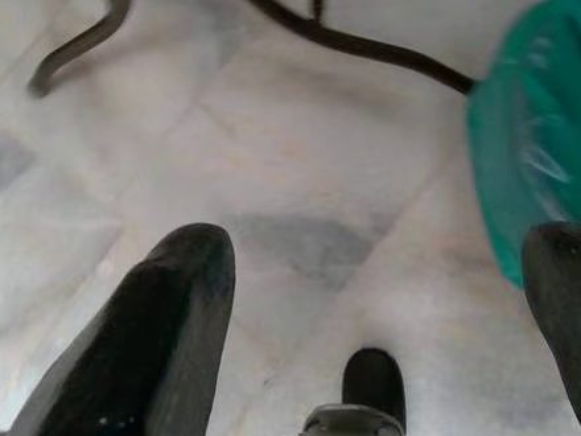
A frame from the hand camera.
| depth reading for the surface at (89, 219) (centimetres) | 74.6 |
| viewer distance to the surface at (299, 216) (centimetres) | 69.1 |
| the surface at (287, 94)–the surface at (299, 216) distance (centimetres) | 17.2 |
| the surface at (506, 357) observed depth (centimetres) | 61.7 |
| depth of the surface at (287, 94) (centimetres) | 72.9 |
